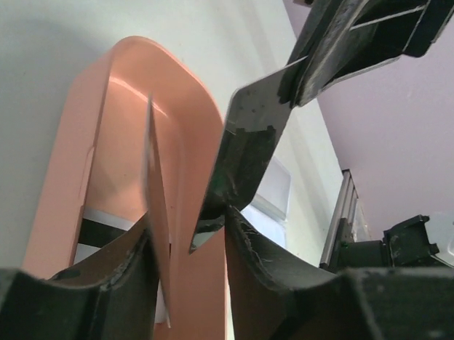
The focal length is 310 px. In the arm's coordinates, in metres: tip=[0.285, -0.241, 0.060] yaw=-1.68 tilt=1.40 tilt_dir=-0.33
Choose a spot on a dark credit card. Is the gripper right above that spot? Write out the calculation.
Dark credit card: pixel (250, 145)
Going straight down, the gripper lands at: (193, 212)
Gap right in the picture ~ -0.017 m, ignoring height (the point only appears right of the landing spot because of the viewpoint)
Gap up in the picture ~ 0.014 m
Picture right, in the arm's axes = (cos(yaw), sin(yaw)) = (cos(-1.68), sin(-1.68)) = (-0.109, -0.994)
Picture up, in the arm's axes = (-sin(yaw), cos(yaw)) = (0.994, -0.109)
Move = gap right * picture right + gap up * picture up = -0.017 * (-0.109, -0.994) + 0.014 * (0.994, -0.109) = (0.016, 0.015) m
New position = tip + move = (0.285, -0.241) + (0.016, 0.015) = (0.301, -0.226) m
Distance to move = sqrt(0.016**2 + 0.015**2) = 0.022 m
Lined up (within 0.02 m)? 0.022 >= 0.02, so no
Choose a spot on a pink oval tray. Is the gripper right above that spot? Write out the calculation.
Pink oval tray: pixel (126, 73)
Going straight down, the gripper lands at: (193, 212)
Gap right in the picture ~ -0.018 m
Gap up in the picture ~ 0.095 m
Picture right, in the arm's axes = (cos(yaw), sin(yaw)) = (cos(-1.68), sin(-1.68)) = (-0.109, -0.994)
Picture up, in the arm's axes = (-sin(yaw), cos(yaw)) = (0.994, -0.109)
Move = gap right * picture right + gap up * picture up = -0.018 * (-0.109, -0.994) + 0.095 * (0.994, -0.109) = (0.096, 0.008) m
New position = tip + move = (0.285, -0.241) + (0.096, 0.008) = (0.381, -0.233) m
Distance to move = sqrt(0.096**2 + 0.008**2) = 0.096 m
Lined up (within 0.02 m)? 0.096 >= 0.02, so no
